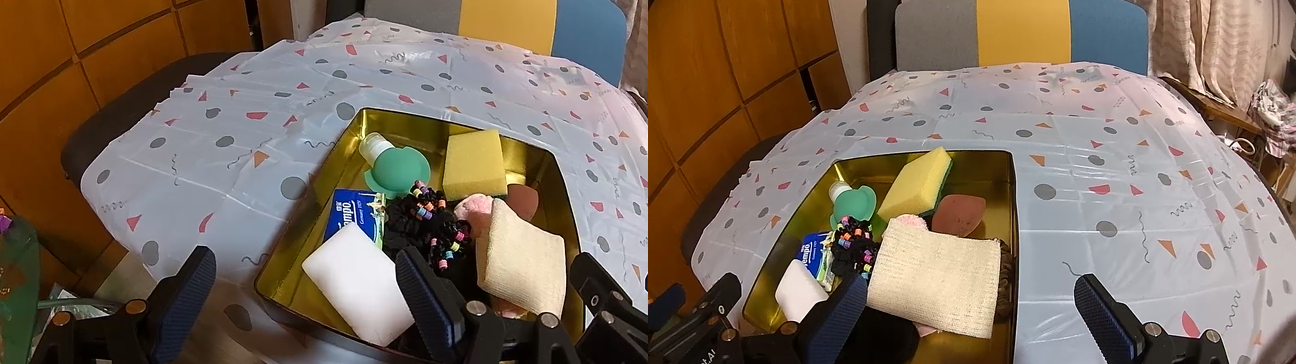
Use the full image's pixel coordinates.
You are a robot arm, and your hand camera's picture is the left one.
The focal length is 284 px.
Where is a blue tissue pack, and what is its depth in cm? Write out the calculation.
Pixel: (350, 213)
Opposite edges: (329, 215), (383, 216)
Span in pixels = sqrt((383 - 329)**2 + (216 - 215)**2) = 54 px
Actual span ~ 5.2 cm
Depth = focal length * actual span / span in pixels = 284 * 5.2 / 54 = 27.3 cm
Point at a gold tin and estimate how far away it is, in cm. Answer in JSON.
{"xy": [360, 126], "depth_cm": 36.9}
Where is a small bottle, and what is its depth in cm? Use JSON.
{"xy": [375, 147], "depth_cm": 31.6}
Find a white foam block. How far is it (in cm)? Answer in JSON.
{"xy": [357, 292], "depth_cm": 19.7}
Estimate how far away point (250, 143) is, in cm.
41.7
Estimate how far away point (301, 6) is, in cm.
138.0
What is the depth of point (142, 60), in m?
0.74
